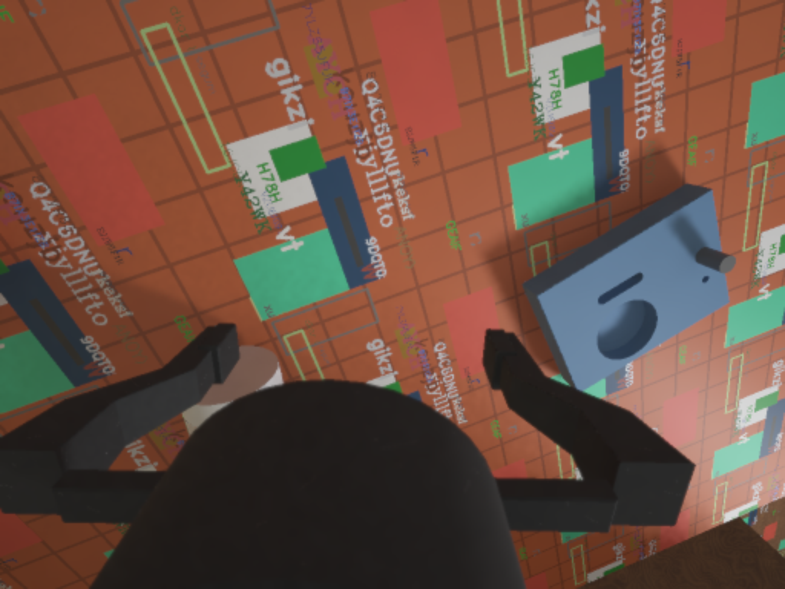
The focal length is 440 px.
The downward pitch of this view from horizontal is 62°.
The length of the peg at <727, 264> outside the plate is 18 mm.
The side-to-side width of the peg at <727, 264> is 12 mm.
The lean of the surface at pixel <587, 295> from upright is 90°.
